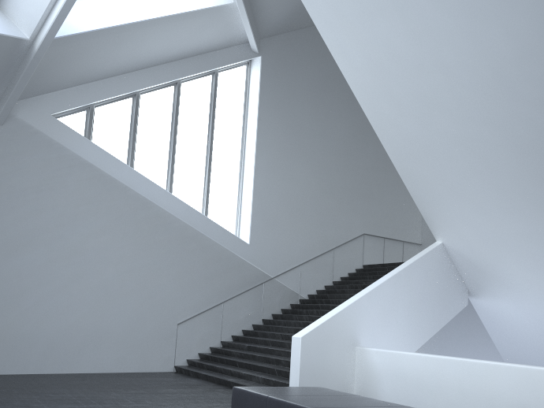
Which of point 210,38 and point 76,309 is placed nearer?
point 76,309

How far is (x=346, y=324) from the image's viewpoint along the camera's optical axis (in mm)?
13978

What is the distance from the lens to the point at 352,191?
79.3ft

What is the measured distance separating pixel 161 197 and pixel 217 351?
448cm

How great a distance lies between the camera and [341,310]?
1388 centimetres

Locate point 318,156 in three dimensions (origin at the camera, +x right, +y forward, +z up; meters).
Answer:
(1.56, 23.16, 1.58)

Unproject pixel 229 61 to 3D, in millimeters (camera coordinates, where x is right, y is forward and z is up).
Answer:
(-1261, 20883, 4227)

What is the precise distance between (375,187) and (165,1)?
10723mm

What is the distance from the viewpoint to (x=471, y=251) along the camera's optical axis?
1650cm

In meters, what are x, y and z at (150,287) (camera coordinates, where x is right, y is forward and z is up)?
(-3.19, 18.47, -2.19)

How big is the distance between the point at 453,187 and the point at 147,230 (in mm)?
8162

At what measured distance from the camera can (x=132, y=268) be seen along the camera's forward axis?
59.5 feet

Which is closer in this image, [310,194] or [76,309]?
[76,309]

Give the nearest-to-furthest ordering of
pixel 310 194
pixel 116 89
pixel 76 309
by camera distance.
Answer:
1. pixel 76 309
2. pixel 116 89
3. pixel 310 194

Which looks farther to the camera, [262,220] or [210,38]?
[262,220]

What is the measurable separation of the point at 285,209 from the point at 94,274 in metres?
6.75

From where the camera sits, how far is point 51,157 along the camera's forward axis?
55.7ft

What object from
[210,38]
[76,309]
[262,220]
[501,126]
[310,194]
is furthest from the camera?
[310,194]

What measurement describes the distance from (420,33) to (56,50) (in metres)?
8.36

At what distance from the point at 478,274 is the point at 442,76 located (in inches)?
274

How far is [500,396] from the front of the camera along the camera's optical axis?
34.3 feet

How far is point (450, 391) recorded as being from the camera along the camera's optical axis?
37.6 feet

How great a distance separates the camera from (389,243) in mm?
25289
